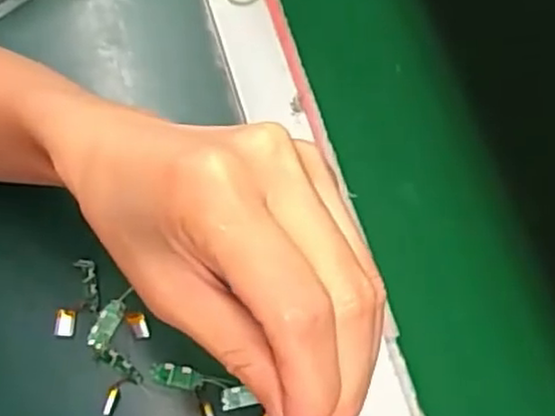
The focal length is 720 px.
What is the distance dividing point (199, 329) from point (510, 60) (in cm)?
97.6

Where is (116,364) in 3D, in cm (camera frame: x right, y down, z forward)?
(-9.0, 8.7, 40.3)

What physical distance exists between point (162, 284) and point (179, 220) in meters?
0.028

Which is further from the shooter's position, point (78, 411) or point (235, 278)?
point (78, 411)

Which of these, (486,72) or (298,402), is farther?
(486,72)

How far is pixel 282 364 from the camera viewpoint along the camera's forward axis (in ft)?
0.590

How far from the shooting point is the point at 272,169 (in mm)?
196

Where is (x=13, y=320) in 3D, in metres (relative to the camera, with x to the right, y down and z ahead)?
(-0.152, 0.065, 0.412)

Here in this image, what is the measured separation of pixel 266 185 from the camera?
0.630 feet

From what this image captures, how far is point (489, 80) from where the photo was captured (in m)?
1.073

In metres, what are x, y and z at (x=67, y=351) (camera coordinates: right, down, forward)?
(-0.119, 0.081, 0.406)

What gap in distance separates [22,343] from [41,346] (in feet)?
0.039

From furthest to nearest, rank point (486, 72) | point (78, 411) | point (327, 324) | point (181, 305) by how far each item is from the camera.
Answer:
point (486, 72) > point (78, 411) > point (181, 305) > point (327, 324)

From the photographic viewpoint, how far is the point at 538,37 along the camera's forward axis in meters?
1.063

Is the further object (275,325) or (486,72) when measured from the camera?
(486,72)

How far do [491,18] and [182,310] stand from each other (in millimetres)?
996

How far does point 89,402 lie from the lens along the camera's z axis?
0.395 metres

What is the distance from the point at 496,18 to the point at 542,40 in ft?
0.246

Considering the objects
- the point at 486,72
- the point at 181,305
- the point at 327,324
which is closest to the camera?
the point at 327,324

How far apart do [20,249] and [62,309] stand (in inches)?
1.87

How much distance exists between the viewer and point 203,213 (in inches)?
7.30

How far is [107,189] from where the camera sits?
0.226 m

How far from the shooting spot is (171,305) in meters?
0.212
